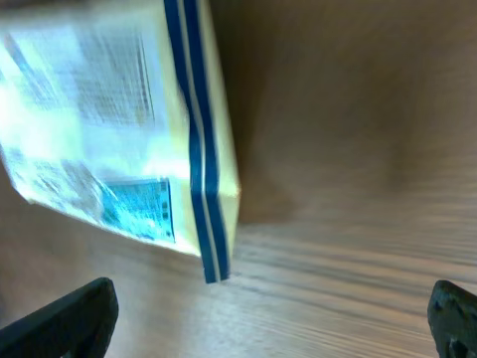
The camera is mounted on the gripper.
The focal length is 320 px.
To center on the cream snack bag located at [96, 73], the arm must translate left.
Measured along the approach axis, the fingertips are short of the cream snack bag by nine centimetres.
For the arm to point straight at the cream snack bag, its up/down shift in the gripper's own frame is five centimetres up.
